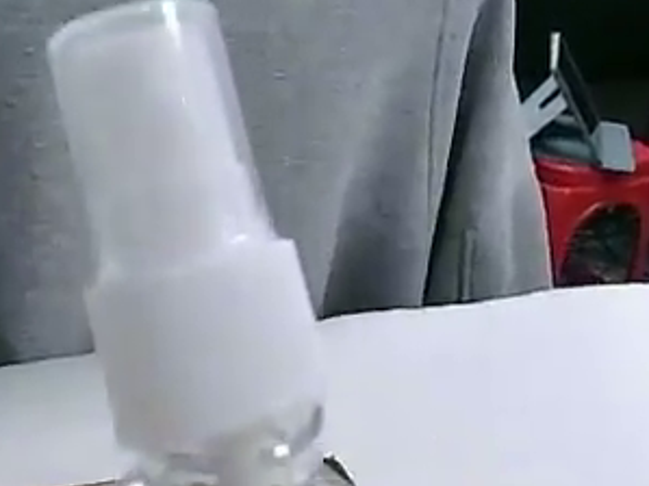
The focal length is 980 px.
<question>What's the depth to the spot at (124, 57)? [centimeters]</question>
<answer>about 10 centimeters</answer>
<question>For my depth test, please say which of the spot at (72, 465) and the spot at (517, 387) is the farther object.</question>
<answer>the spot at (517, 387)</answer>
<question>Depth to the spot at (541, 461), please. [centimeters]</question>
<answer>about 46 centimeters</answer>
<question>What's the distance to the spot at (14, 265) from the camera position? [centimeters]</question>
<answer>about 51 centimeters</answer>
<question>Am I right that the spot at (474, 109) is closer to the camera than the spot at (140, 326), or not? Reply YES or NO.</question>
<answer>NO</answer>
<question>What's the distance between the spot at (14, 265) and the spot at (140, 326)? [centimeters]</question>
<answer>about 44 centimeters</answer>
